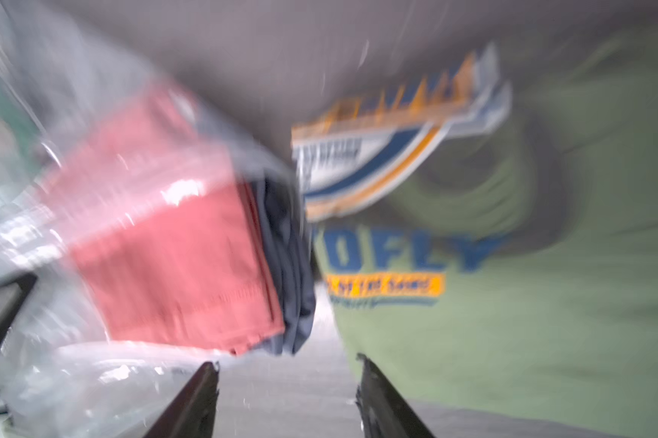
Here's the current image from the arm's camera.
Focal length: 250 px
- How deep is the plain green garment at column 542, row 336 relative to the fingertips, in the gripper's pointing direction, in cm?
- Roughly 2.7 cm ahead of the tips.
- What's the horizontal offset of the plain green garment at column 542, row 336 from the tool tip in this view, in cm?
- For the plain green garment at column 542, row 336: 11.9 cm to the right.
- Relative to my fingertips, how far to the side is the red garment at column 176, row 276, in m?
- Estimate: 0.086 m to the left.
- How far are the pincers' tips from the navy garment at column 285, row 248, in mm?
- Distance is 81 mm.
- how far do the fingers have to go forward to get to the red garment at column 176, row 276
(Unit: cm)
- 8.1 cm from the fingertips.
